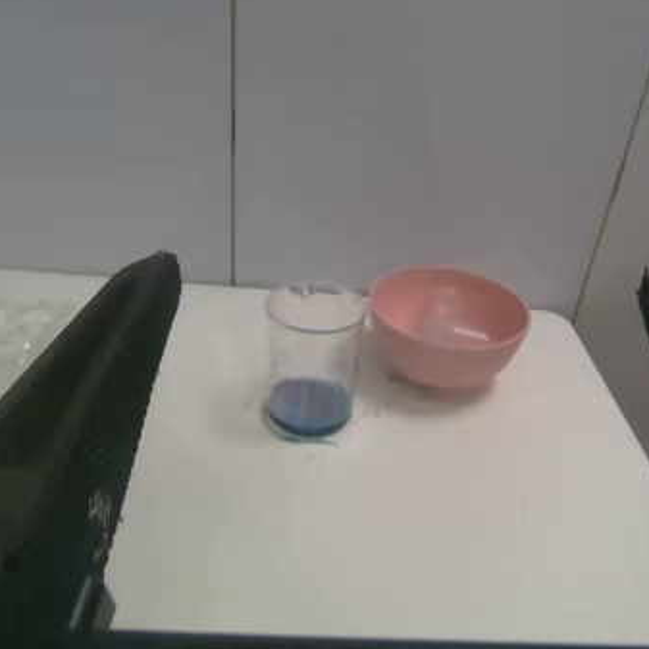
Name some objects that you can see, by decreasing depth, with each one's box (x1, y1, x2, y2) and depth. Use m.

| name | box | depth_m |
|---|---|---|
| pink bowl | [370, 266, 530, 389] | 0.623 |
| clear plastic cup | [264, 281, 368, 439] | 0.528 |

